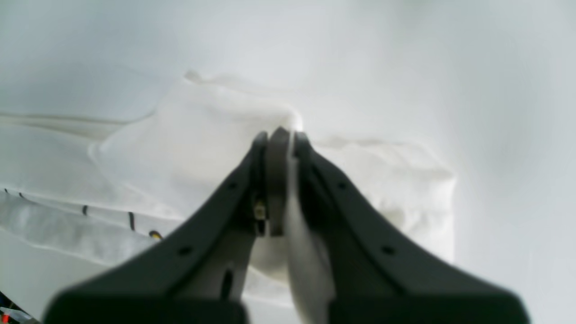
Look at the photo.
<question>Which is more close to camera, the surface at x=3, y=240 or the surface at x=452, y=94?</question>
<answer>That's the surface at x=452, y=94.</answer>
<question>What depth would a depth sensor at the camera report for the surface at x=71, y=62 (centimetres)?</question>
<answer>About 20.9 centimeters from the camera.</answer>
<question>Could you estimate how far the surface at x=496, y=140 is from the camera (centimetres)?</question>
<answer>I'd estimate 18.8 centimeters.</answer>
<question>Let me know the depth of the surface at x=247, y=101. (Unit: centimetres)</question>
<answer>It's about 20.1 centimeters away.</answer>
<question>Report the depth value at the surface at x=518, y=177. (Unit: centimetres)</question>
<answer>Roughly 18.9 centimeters from the viewpoint.</answer>
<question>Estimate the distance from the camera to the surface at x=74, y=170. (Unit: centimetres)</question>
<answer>21.6 centimeters from the camera.</answer>
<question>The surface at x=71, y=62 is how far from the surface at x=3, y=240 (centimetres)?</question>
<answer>roughly 18.9 centimeters</answer>
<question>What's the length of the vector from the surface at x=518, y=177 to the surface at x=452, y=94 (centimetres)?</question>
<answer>It comes to 8.3 centimeters.</answer>
